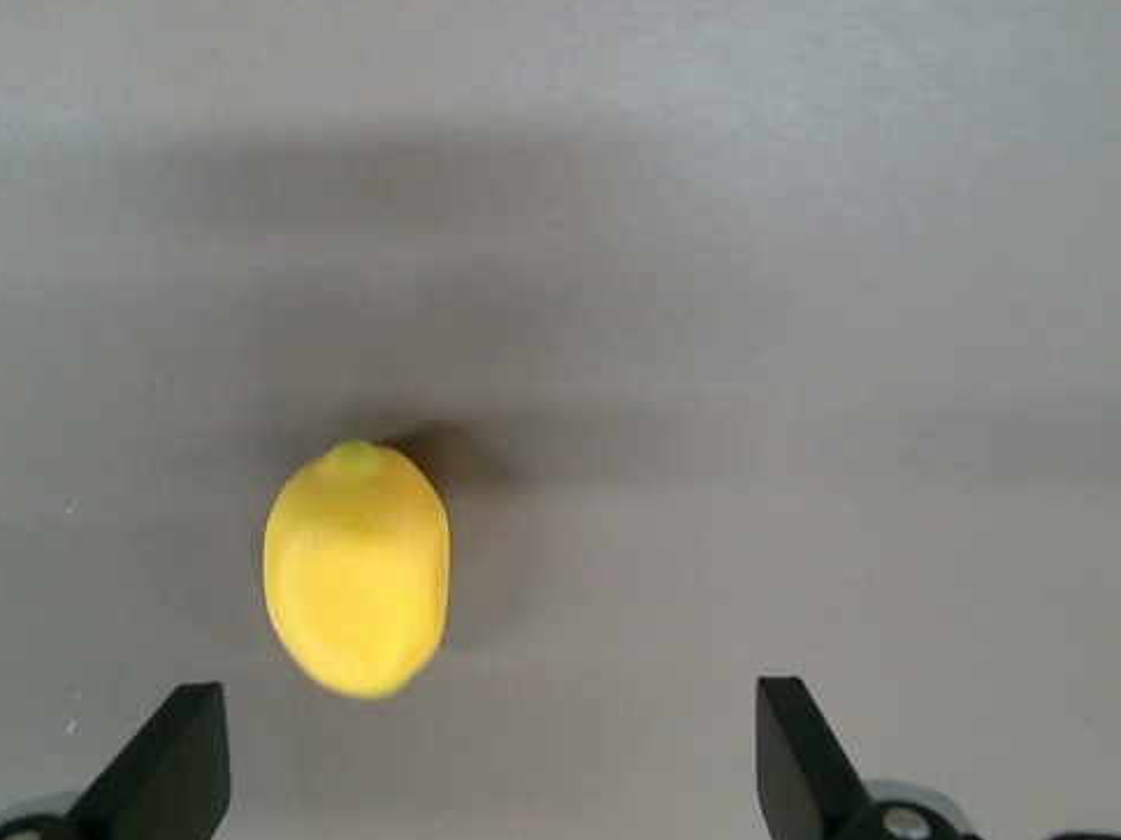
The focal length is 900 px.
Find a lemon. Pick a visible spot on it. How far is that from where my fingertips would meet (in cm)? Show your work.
Where the fingertips would meet: at (492, 694), depth ≈ 16.4 cm
Lemon: at (356, 525), depth ≈ 28.6 cm
Ahead = object depth - fingertip depth = 28.6 - 16.4 = 12.2 cm
Right of the fingertips ≈ -5.1 cm
Down from the fingertips ≈ -0.9 cm
Straight-line distance = √(ahead² + right² + down²) = √(12.2² + (-5.1)² + (-0.9)²) = 13.3 cm
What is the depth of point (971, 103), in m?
0.287
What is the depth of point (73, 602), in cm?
35.4
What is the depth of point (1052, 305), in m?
0.303
